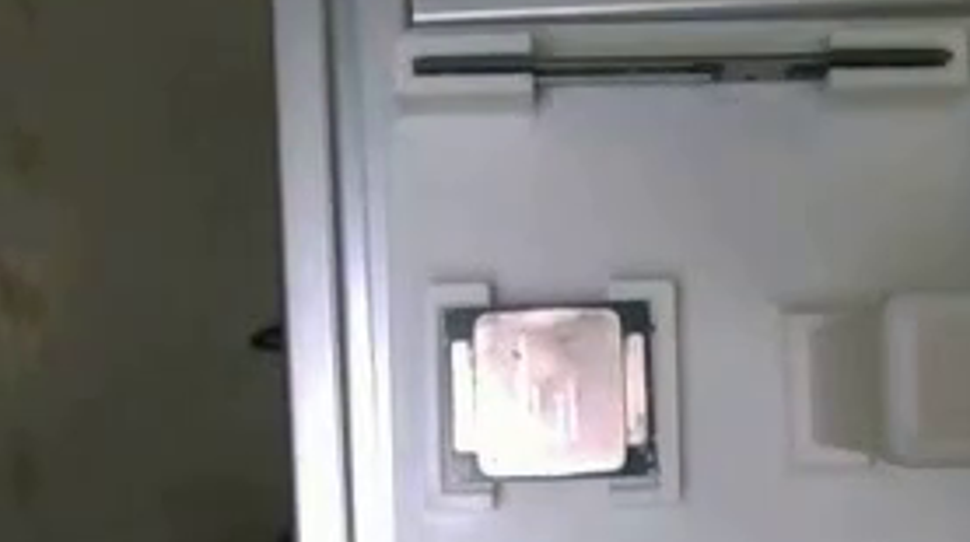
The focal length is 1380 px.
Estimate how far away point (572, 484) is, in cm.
35.8
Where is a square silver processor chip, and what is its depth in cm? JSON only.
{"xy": [544, 379], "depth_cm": 34.6}
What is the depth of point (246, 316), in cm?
122.5
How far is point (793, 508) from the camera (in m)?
0.359
